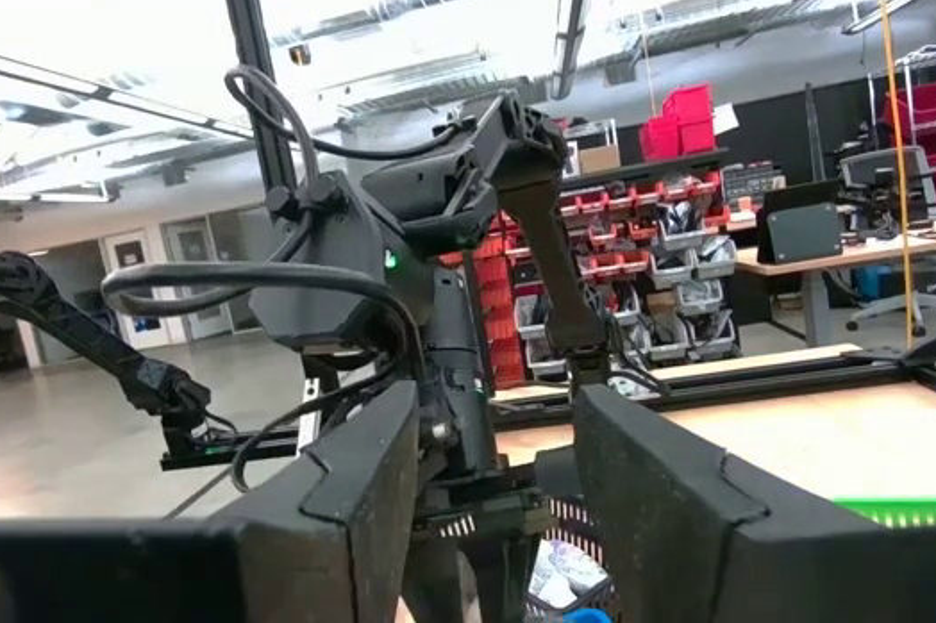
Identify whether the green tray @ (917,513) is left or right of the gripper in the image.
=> right
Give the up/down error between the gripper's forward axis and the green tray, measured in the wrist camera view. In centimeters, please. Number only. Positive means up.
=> -18.6
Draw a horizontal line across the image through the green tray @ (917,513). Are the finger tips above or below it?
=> above
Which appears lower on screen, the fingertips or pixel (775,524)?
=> pixel (775,524)
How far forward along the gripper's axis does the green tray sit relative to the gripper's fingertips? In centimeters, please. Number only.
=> 18.8
